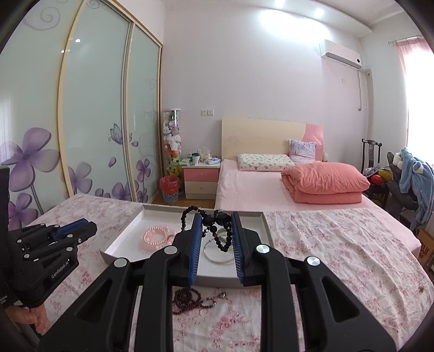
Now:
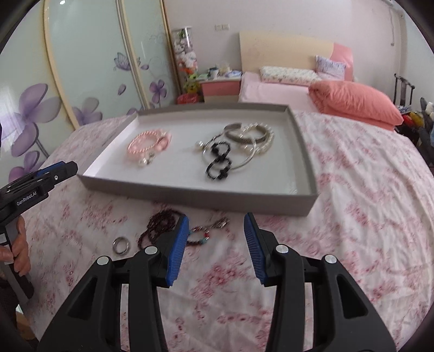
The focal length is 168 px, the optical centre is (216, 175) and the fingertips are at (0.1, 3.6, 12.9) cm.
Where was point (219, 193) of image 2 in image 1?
[218, 277]
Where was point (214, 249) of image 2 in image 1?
[220, 309]
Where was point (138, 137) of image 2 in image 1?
[149, 230]
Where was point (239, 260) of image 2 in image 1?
[236, 314]
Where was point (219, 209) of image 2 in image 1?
[219, 287]
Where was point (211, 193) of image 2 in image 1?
[213, 278]
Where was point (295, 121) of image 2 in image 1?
[267, 224]
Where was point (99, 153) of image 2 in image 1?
[115, 237]
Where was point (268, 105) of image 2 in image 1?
[246, 212]
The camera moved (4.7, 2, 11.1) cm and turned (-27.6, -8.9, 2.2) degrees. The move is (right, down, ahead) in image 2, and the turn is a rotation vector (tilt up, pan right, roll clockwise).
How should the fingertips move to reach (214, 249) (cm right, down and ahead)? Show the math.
Match in image 1: (220, 309)
Lens distortion: too large to triangulate
Depth by eye ≈ 14.1 cm
Right of the camera ≈ -0.2 cm
Down from the camera ≈ 6.6 cm
Offset = (right, down, depth) − fingertips = (-0.2, 6.6, 14.1) − (0.1, 3.6, 12.9) = (-0.3, 3.0, 1.2) cm
Between the fingers? no
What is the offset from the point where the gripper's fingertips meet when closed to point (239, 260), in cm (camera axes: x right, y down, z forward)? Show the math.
Match in image 1: (236, 314)
Lens distortion: too large to triangulate
Depth by eye ≈ 13.0 cm
Right of the camera ≈ 1.9 cm
Down from the camera ≈ 7.3 cm
Offset = (right, down, depth) − fingertips = (1.9, 7.3, 13.0) − (0.1, 3.6, 12.9) = (1.8, 3.7, 0.1) cm
Between the fingers? no
